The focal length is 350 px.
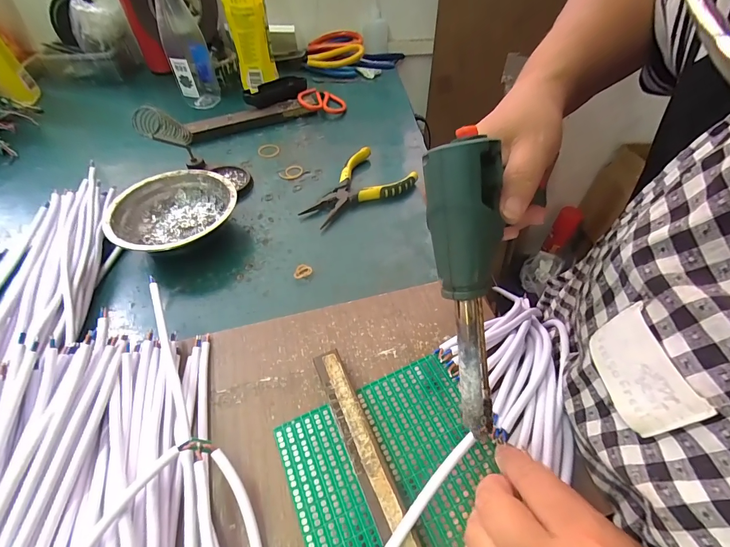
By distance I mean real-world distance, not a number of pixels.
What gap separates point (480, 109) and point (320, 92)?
1.245 feet

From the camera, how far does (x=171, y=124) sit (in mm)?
393

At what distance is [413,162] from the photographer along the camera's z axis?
485mm

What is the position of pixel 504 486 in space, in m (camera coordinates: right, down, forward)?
(0.078, 0.119, 0.194)

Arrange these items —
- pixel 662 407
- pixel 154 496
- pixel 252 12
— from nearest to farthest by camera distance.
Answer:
pixel 662 407
pixel 154 496
pixel 252 12

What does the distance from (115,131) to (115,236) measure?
0.324 metres

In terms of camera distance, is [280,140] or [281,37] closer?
[280,140]

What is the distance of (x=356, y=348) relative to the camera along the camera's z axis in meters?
0.294

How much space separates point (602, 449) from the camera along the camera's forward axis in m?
0.187

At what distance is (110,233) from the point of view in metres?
0.339

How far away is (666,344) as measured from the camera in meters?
0.161

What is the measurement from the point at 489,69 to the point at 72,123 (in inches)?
29.17

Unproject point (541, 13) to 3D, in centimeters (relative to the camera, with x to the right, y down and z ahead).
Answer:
(32.3, -47.5, 63.5)

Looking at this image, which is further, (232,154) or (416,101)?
(416,101)

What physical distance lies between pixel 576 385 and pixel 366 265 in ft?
0.687

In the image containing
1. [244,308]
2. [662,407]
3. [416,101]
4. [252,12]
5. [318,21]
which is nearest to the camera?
[662,407]

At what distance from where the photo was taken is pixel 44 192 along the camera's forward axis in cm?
44.0

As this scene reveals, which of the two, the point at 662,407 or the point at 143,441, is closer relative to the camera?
the point at 662,407

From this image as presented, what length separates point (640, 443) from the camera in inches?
6.76

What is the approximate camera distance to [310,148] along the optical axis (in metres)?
0.501

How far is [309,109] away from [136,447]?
494 mm

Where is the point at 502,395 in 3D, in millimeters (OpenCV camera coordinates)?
(101, 90, 255)

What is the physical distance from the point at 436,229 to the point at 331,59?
0.559 m
